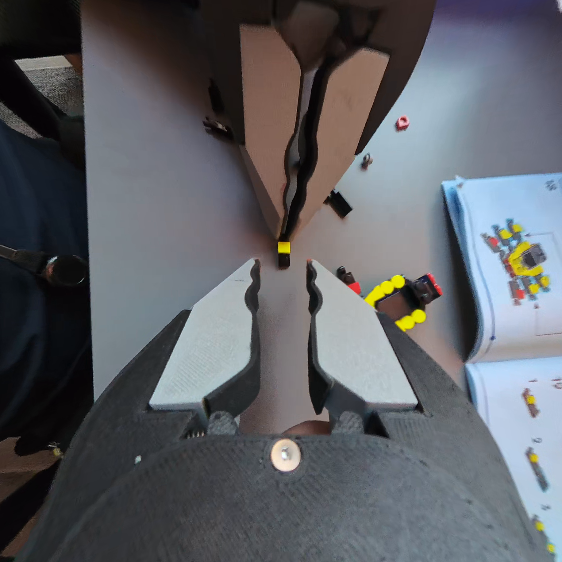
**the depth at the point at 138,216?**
18 cm

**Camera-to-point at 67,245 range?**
23 cm

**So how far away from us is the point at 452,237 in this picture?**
17 cm

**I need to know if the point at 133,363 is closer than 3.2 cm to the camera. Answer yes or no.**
no

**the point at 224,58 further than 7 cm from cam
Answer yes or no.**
yes

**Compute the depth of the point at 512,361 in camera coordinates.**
16 cm

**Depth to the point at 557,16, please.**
19 cm

